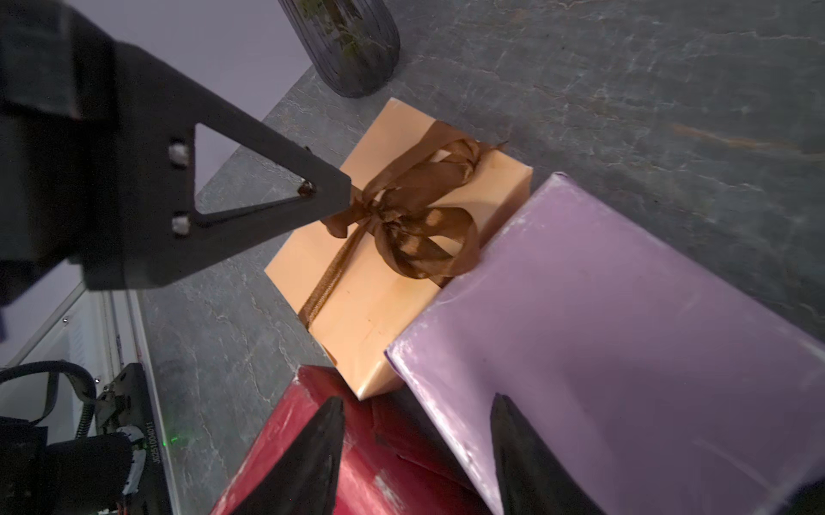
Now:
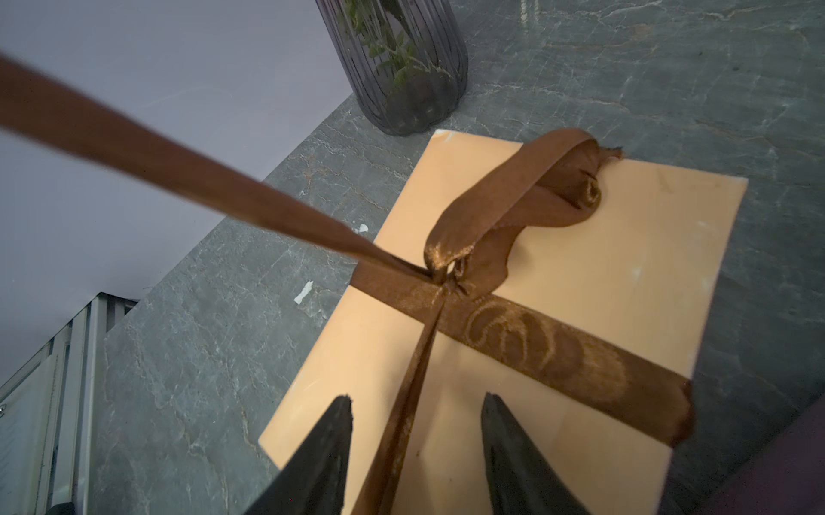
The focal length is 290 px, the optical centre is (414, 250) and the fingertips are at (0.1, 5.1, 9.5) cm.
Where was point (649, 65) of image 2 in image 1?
[517, 43]
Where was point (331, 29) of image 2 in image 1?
[291, 16]
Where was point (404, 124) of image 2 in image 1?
[354, 89]
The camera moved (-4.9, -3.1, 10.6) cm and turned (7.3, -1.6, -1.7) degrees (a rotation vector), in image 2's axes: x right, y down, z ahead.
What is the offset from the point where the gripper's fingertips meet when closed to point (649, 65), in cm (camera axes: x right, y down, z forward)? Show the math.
Match in image 1: (517, 43)
Lens distortion: small
Corrected for the turn = (517, 43) rotated by (-7.3, 1.6, 1.7) degrees = (523, 96)
Shift in x = 523 - 649 = -126 px
Pixels from centre = 523 - 414 = 109 px
Depth = (focal length · move right - pixels from centre · move ahead) / shift = (290 · (-4.9) - 109 · 10.6) / (-126) = (-1421 - 1155.4) / (-126) = -2576.4 / (-126) = 20.4 cm
Right of the camera ≈ 16.6 cm
Down from the camera ≈ -12.1 cm
From the fingertips = (right, down, depth) - fingertips = (16.6, -12.1, 20.4) - (0.1, 5.1, 9.5) = (16.5, -17.2, 10.9) cm
Between the fingers? no
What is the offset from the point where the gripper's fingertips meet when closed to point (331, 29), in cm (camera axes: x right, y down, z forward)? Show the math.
Match in image 1: (291, 16)
Lens distortion: small, but non-square pixels can throw off triangulation
Estimated depth ≈ 21.0 cm
Right of the camera ≈ -6.1 cm
Down from the camera ≈ -15.0 cm
From the fingertips = (right, down, depth) - fingertips = (-6.1, -15.0, 21.0) - (0.1, 5.1, 9.5) = (-6.2, -20.1, 11.5) cm
Between the fingers? no
